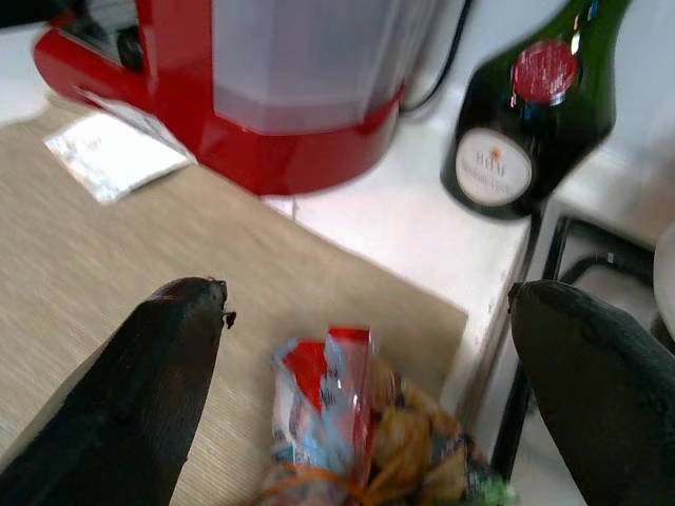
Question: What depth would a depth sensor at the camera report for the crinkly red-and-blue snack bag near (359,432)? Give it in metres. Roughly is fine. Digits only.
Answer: 0.15

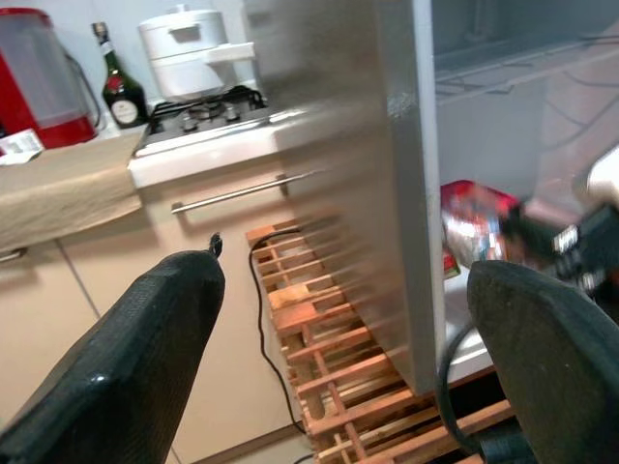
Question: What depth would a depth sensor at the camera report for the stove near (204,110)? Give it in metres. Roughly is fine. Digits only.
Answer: 0.80

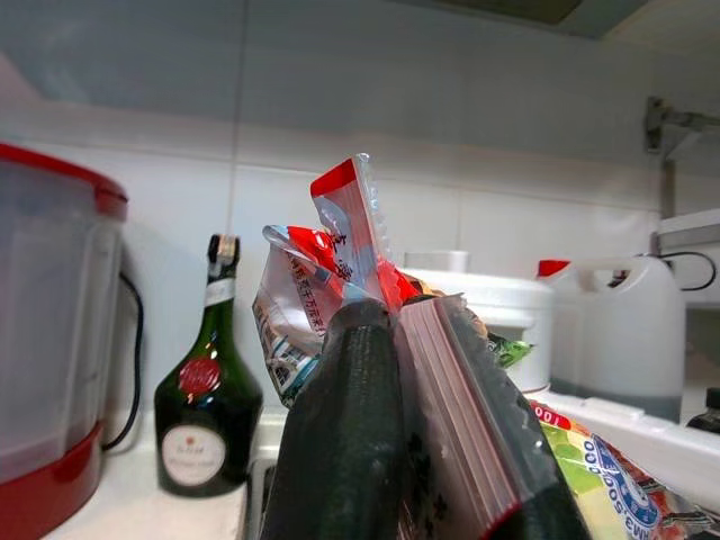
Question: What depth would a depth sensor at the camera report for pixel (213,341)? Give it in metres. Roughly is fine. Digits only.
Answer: 0.43

